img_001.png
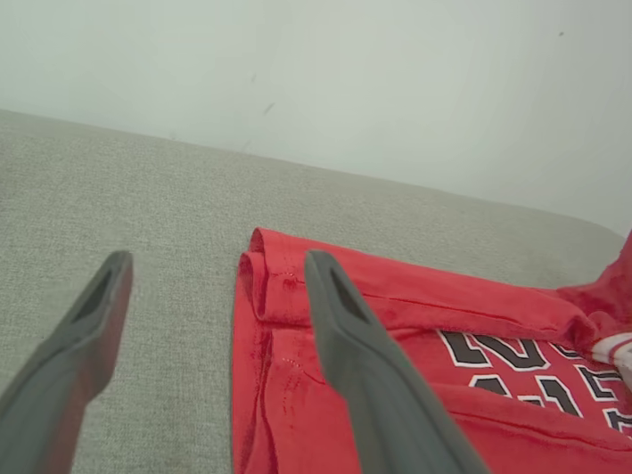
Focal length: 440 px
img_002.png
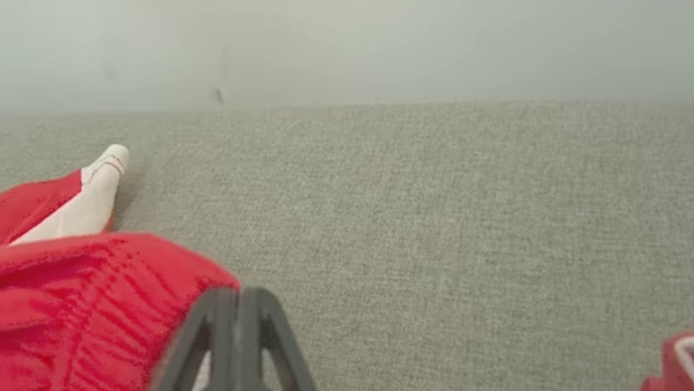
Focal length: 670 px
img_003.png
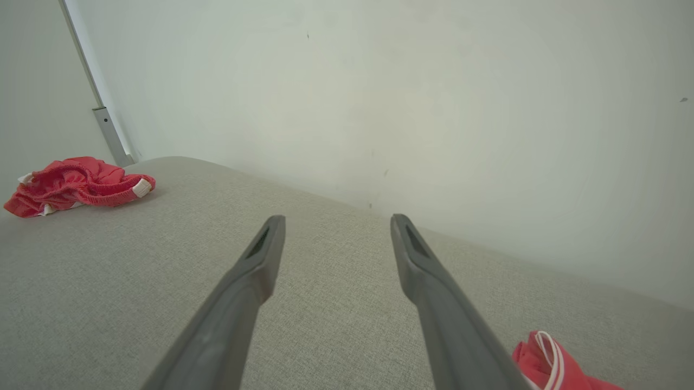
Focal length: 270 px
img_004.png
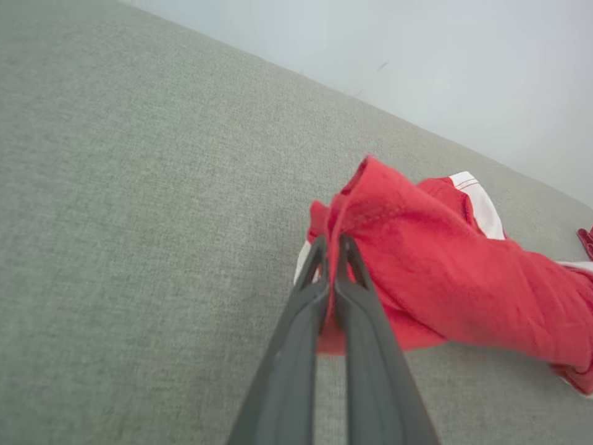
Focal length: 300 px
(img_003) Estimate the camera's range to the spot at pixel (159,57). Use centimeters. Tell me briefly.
Close to 72.4 centimetres.
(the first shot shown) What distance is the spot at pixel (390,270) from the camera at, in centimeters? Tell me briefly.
Depth: 28.4 centimetres.
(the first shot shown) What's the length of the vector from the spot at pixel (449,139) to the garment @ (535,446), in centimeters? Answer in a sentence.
I'd say 54.2 centimetres.
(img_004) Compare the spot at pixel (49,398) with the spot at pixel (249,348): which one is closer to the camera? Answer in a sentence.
The spot at pixel (49,398) is closest.
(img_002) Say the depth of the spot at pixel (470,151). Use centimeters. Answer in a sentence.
The camera is 26.2 centimetres from the spot at pixel (470,151).
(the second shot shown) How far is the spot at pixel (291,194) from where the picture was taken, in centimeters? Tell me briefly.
Looks like 25.2 centimetres.
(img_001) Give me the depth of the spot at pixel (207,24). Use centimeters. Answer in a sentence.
I'd say 50.1 centimetres.
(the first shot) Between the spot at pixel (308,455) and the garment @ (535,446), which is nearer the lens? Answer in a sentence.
I'd say the spot at pixel (308,455).
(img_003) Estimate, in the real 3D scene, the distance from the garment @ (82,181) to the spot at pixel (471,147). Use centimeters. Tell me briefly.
Somewhere around 60.4 centimetres.
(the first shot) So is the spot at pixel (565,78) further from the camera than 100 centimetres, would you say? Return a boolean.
False
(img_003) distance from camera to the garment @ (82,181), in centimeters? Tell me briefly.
Maybe 37.8 centimetres.
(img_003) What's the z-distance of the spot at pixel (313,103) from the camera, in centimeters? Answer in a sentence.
I'd estimate 55.2 centimetres.
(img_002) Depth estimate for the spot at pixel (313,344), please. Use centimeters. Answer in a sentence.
I'd say 19.3 centimetres.
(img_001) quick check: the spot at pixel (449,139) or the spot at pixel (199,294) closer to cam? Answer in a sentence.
The closer one is the spot at pixel (199,294).
